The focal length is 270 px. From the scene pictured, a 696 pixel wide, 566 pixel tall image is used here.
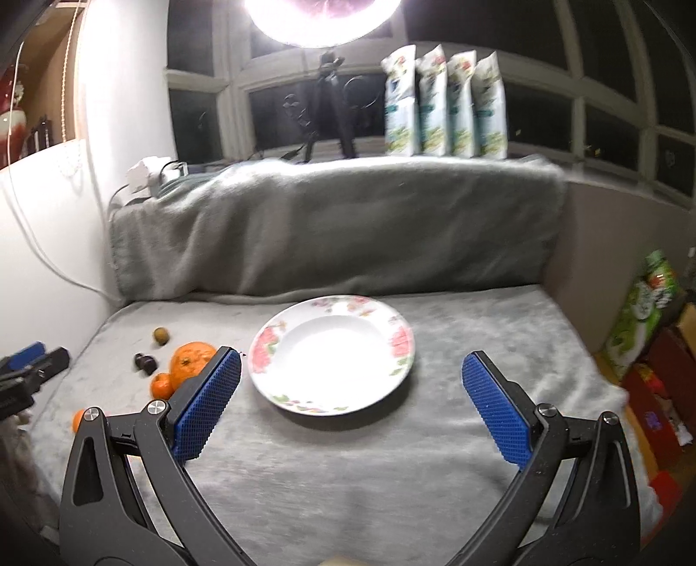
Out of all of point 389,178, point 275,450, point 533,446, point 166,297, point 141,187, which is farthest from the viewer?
point 166,297

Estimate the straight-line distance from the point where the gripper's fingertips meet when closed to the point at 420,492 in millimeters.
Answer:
147

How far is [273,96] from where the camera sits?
93.1 centimetres

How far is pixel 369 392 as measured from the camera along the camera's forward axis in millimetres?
237

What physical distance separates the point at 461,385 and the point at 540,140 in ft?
4.090

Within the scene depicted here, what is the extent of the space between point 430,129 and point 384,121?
0.639 m

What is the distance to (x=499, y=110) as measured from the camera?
38.3 cm

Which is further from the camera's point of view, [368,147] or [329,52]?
[368,147]

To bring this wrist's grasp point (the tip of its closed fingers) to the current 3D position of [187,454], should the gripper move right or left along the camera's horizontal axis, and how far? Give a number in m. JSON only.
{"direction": "left", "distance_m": 0.052}

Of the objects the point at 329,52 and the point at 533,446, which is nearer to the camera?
the point at 533,446

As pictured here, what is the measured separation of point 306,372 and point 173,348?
0.728 ft

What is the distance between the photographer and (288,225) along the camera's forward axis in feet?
1.156

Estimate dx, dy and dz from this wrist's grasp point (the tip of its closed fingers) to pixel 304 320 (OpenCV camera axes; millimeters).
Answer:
(-60, 23, 211)

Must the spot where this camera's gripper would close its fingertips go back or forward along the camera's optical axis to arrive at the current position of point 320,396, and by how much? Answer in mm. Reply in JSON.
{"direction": "forward", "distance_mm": 121}

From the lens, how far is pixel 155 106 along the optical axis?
1.564ft

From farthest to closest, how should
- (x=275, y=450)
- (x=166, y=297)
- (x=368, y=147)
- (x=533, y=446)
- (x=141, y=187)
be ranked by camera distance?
(x=368, y=147)
(x=166, y=297)
(x=141, y=187)
(x=275, y=450)
(x=533, y=446)

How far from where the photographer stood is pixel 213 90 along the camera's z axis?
79.1cm

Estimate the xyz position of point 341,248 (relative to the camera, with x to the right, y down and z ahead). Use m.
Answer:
(-0.011, -0.036, 0.374)

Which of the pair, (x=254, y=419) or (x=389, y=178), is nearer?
(x=254, y=419)

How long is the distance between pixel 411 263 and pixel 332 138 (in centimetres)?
86.5

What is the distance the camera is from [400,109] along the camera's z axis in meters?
0.421

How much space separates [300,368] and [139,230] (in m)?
0.399

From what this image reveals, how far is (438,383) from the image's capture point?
253mm

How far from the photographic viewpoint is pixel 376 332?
0.312 meters

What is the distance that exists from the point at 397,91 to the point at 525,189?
298 mm

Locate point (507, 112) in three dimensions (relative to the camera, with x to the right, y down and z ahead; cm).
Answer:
(69.0, -71.0, 85.9)

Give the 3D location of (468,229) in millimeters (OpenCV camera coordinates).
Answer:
(166, -63, 346)
